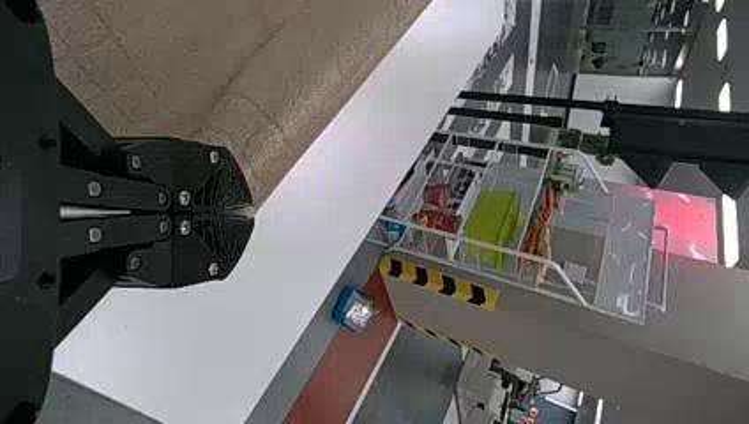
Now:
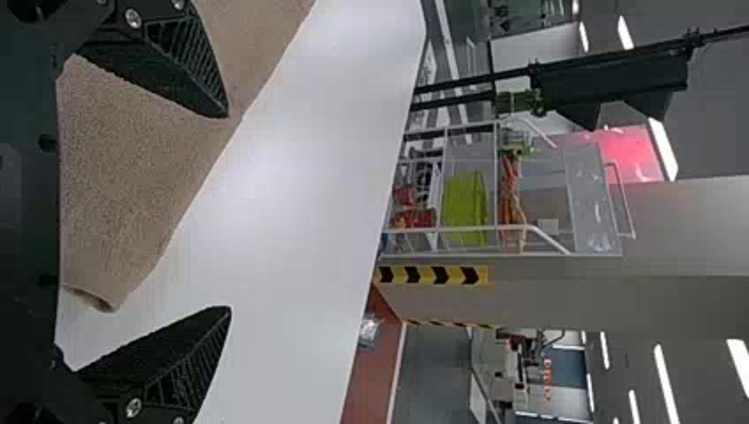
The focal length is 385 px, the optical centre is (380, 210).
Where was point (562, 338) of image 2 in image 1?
[558, 392]
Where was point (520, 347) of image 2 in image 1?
[510, 386]
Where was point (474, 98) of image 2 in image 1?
[541, 121]
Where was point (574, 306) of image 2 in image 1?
[576, 362]
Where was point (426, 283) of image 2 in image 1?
[432, 289]
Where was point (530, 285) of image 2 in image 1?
[536, 325]
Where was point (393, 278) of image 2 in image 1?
[400, 274]
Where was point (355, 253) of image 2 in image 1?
[346, 218]
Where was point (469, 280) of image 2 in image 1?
[475, 299]
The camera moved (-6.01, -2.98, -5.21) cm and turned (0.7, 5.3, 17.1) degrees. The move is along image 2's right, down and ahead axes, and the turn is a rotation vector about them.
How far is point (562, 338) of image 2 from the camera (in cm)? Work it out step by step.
Same point in image 1: (558, 392)
Lens distortion: small
With the camera's turn undone = (558, 392) rotated by (-0.7, -5.3, -17.1) degrees = (561, 337)
Disparity in x = 561 - 562 = -1 px, too small to triangulate
Estimated depth ≈ 1161.6 cm
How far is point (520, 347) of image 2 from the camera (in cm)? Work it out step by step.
Same point in image 1: (510, 386)
Lens distortion: small
With the camera's turn undone = (510, 386) rotated by (-0.7, -5.3, -17.1) degrees = (517, 346)
Disparity in x = 517 - 520 = -3 px, too small to triangulate
Estimated depth ≈ 957.5 cm
